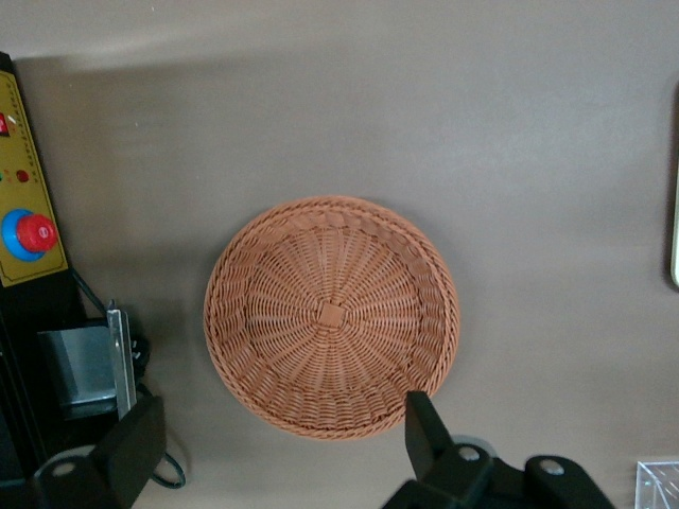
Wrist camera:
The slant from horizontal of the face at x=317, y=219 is 60 deg.
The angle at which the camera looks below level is 80 deg.
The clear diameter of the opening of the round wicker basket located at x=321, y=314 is 27.3 cm.
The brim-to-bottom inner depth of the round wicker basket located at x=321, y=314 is 4.7 cm.
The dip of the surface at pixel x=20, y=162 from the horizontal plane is 89 deg.
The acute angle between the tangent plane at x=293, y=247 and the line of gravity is 82 deg.
